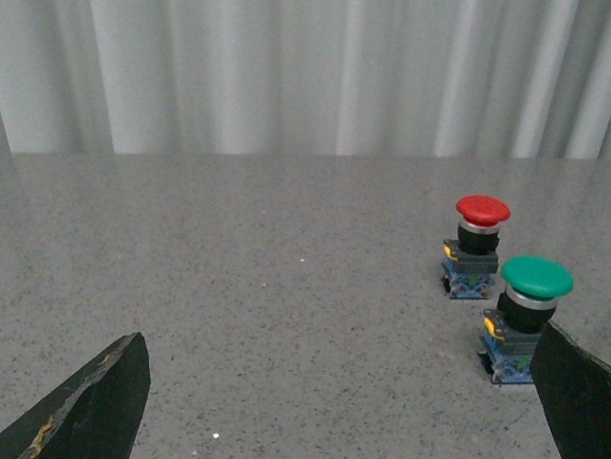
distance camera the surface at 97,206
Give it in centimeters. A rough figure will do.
About 52 centimeters from the camera.

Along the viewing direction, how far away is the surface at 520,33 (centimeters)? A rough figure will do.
The depth is 64 centimeters.

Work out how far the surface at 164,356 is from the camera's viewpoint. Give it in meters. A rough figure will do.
Looks like 0.31 meters.

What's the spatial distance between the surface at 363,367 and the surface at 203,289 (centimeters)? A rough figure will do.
They're about 15 centimeters apart.

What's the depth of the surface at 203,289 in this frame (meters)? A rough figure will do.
Maybe 0.38 meters.

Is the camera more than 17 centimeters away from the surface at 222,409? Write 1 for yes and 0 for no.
1

